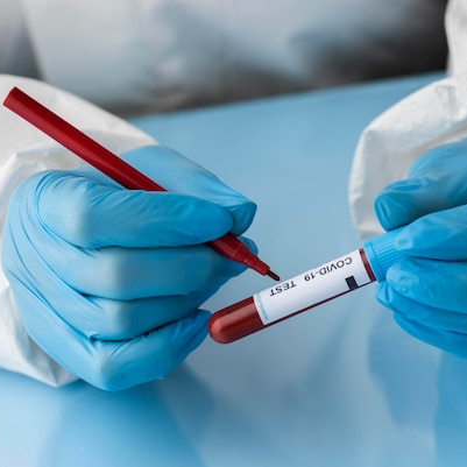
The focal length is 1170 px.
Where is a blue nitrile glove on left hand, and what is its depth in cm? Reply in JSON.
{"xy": [119, 264], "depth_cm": 45.0}
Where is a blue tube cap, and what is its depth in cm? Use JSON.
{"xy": [382, 253], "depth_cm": 45.0}
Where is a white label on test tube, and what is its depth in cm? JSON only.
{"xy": [312, 288], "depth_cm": 45.4}
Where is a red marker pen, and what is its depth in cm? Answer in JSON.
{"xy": [114, 167], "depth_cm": 47.1}
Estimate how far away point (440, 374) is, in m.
0.490
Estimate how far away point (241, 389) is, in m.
0.487
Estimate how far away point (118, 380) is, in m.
0.458
